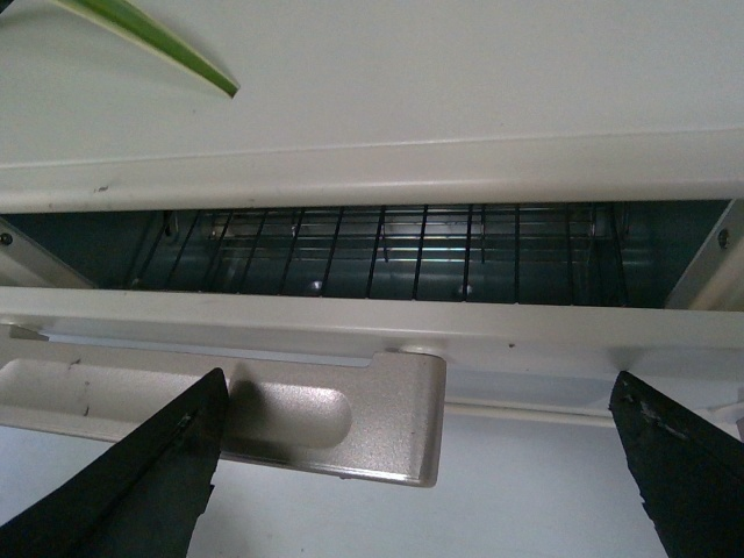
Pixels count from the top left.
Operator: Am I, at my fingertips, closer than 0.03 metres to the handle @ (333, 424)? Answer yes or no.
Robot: yes
